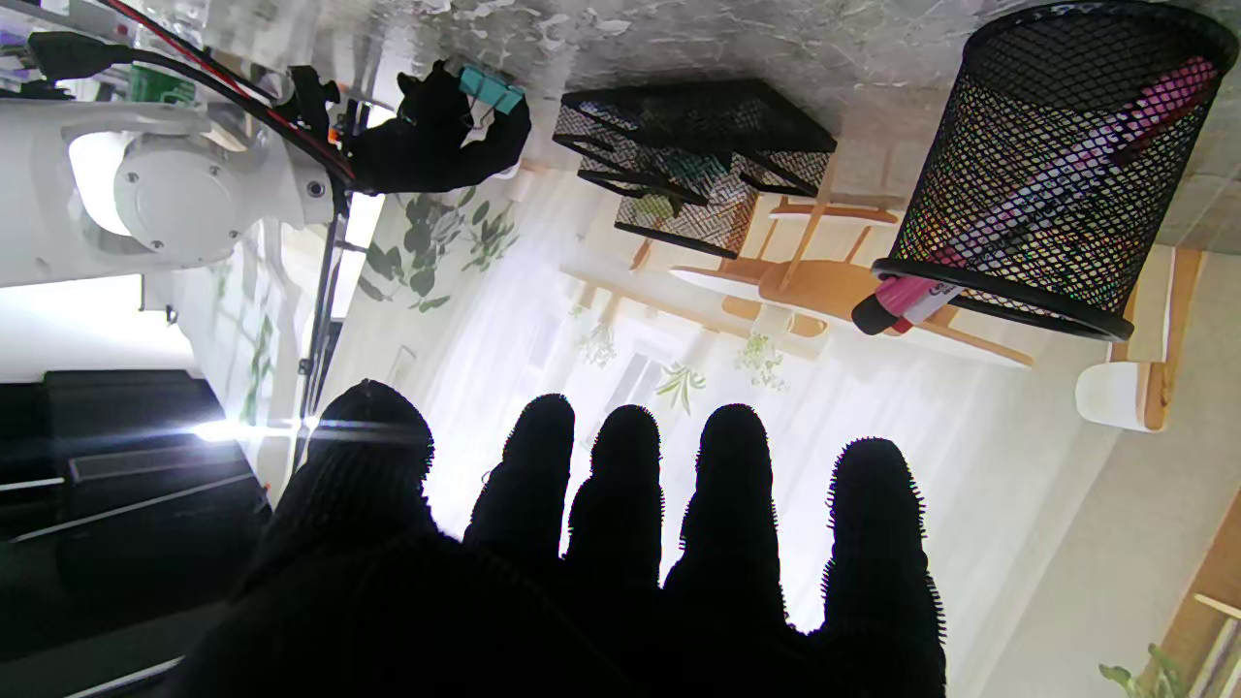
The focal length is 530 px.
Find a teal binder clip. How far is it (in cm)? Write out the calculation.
Location: (492, 88)
Opposite edges: (460, 76), (518, 103)
Size in the image = sqrt((518 - 460)**2 + (103 - 76)**2) = 64 px
Real size ~ 5.3 cm
Depth = focal length * real size / size in the image = 530 * 5.3 / 64 = 43.9 cm
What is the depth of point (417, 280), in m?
1.205
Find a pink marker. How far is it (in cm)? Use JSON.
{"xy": [1029, 214], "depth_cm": 18.5}
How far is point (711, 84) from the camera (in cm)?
33.5
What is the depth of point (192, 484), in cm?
289.2
